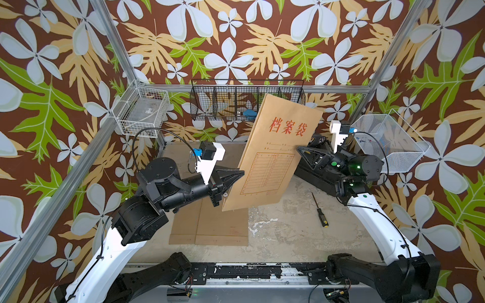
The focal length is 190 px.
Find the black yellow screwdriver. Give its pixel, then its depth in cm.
(323, 219), 88.0 cm
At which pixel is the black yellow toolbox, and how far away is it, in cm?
(322, 178), 92.1 cm
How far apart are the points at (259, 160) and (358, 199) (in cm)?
30.7
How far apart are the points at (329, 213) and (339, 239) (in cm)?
12.3
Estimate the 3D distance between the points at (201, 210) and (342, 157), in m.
0.678
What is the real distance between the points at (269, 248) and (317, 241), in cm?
22.2
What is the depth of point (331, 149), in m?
0.539
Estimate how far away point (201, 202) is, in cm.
95.1
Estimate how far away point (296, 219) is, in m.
0.918
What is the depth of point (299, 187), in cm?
102.1
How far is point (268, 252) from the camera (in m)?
0.815
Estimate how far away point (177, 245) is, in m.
0.831
